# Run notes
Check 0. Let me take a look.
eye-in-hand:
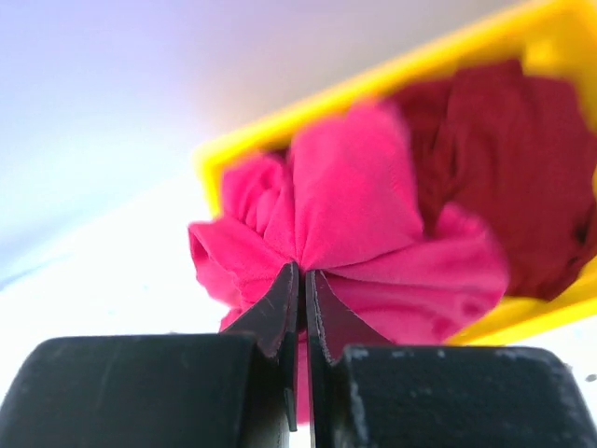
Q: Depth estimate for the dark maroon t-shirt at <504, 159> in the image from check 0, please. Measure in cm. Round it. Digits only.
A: 31
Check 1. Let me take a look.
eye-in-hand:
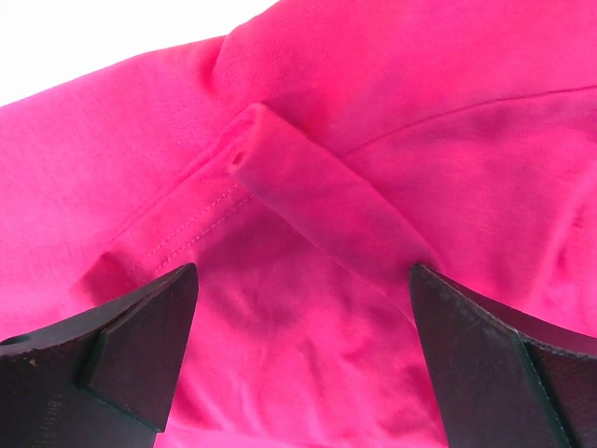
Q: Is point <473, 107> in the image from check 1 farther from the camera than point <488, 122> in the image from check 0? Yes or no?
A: no
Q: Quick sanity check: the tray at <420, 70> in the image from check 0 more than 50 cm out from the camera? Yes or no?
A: no
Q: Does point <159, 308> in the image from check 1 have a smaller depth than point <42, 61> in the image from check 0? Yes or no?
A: yes
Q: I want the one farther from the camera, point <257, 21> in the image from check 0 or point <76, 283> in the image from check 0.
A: point <76, 283> in the image from check 0
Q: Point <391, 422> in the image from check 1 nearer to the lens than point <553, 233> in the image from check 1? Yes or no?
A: no
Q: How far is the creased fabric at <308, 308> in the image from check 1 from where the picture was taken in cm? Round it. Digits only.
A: 16
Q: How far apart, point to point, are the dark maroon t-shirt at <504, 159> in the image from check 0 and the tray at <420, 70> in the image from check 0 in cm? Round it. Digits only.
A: 11
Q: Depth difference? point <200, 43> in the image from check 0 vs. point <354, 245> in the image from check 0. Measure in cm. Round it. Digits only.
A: 10
